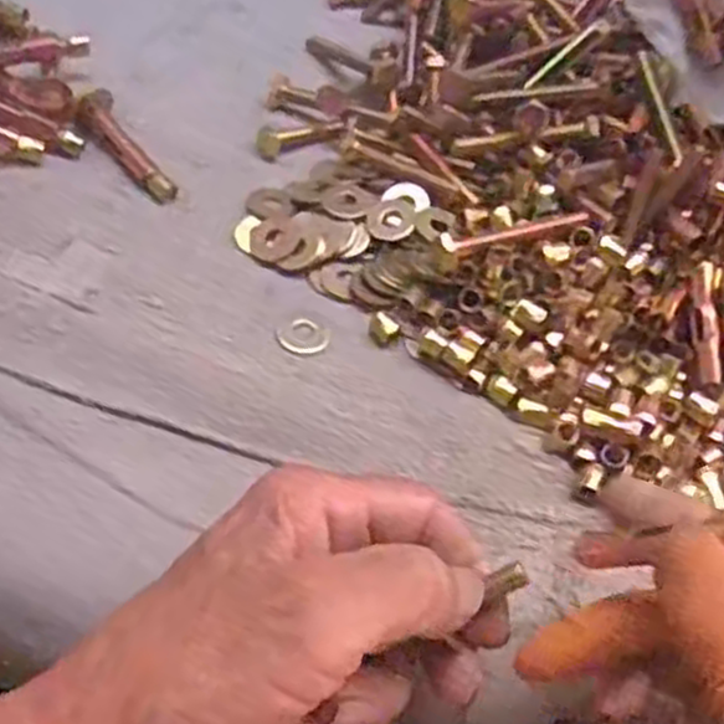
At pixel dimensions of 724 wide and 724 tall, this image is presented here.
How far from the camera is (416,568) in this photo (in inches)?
8.31

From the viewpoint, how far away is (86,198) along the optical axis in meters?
0.37

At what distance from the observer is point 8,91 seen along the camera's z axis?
38.3 cm

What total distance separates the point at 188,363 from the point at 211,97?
15.9cm

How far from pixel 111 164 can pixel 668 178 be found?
0.23 meters

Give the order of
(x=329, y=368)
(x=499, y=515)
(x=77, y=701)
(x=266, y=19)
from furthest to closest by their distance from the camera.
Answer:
1. (x=266, y=19)
2. (x=329, y=368)
3. (x=499, y=515)
4. (x=77, y=701)

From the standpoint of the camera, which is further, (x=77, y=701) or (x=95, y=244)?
(x=95, y=244)

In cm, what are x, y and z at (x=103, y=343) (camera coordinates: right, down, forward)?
(-9.5, -0.7, 32.8)

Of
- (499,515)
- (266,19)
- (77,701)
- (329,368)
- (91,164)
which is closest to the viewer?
(77,701)

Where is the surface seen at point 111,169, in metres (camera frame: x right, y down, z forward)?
(-0.107, -0.082, 0.381)

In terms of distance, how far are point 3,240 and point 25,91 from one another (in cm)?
8.0

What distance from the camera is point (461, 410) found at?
1.082 feet

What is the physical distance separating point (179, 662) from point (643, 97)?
304 millimetres

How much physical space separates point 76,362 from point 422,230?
0.478 feet

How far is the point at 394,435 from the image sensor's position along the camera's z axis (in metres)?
0.32

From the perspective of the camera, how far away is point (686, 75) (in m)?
0.42

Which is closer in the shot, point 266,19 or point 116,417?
point 116,417

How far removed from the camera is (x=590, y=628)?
241 mm

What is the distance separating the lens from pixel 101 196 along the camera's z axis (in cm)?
37.2

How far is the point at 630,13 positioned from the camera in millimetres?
411

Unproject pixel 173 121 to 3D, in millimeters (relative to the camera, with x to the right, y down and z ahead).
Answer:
(-85, -109, 407)

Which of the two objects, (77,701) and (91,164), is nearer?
(77,701)

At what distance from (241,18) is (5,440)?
0.905 ft
